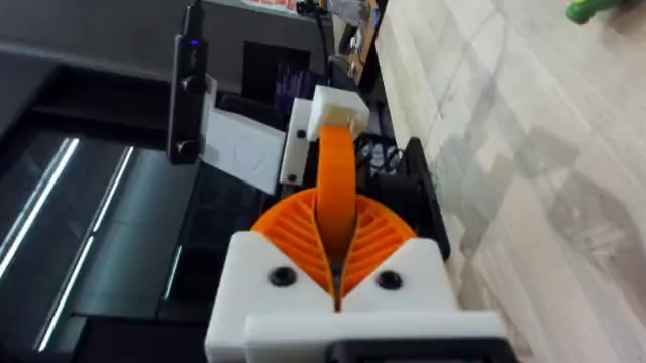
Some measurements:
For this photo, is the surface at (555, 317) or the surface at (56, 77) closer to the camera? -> The surface at (555, 317)
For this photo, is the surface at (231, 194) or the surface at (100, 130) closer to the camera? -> The surface at (100, 130)
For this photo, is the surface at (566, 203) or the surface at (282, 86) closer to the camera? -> The surface at (566, 203)
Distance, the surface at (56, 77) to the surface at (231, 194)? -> 1.86 metres
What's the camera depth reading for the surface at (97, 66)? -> 3.16 metres
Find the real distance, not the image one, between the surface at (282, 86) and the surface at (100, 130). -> 2.54 metres
